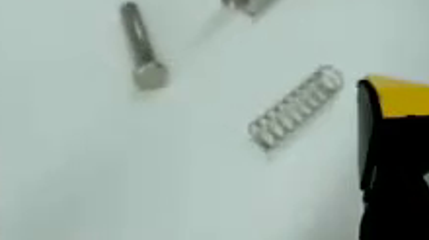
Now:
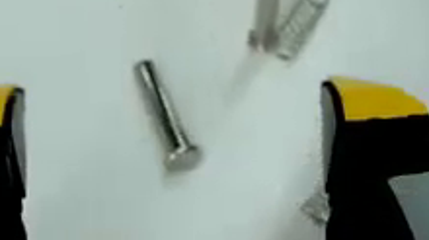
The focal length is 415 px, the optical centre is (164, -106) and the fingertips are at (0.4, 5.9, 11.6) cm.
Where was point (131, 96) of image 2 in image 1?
[113, 36]
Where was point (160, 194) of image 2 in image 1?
[131, 106]
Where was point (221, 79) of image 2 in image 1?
[194, 25]
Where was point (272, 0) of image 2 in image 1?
out of view
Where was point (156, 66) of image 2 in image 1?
[136, 6]
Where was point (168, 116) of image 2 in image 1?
[141, 41]
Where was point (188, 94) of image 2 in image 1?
[162, 32]
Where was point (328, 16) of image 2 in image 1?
out of view
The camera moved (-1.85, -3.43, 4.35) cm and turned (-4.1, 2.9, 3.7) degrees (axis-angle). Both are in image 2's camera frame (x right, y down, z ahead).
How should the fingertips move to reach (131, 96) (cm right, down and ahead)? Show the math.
Match in image 1: (113, 36)
Lens distortion: too large to triangulate
Depth ≈ 18.3 cm
Right of the camera ≈ -1.6 cm
Down from the camera ≈ 9.8 cm
From the fingertips = (right, down, depth) - fingertips = (-1.6, 9.8, 18.3) - (0.4, 5.9, 11.6) = (-2.0, 3.9, 6.7) cm
If I closed now, would that point be between the fingertips? no
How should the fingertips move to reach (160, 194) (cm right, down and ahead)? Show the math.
Match in image 1: (131, 106)
Lens distortion: too large to triangulate
Depth ≈ 13.8 cm
Right of the camera ≈ -0.2 cm
Down from the camera ≈ 12.3 cm
From the fingertips = (right, down, depth) - fingertips = (-0.2, 12.3, 13.8) - (0.4, 5.9, 11.6) = (-0.6, 6.4, 2.2) cm
If I closed now, would that point be between the fingertips? no
